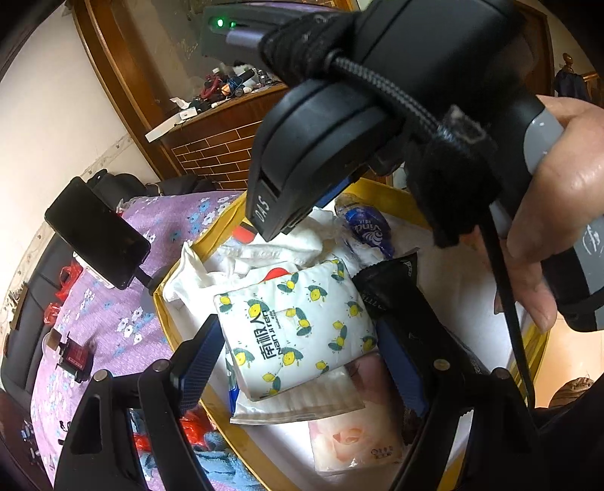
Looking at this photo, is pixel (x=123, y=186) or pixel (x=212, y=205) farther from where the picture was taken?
Pixel (x=123, y=186).
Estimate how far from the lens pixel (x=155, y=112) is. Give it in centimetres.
~101.8 cm.
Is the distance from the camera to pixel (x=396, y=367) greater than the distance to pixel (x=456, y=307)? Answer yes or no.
No.
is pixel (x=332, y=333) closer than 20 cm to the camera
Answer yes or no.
Yes.
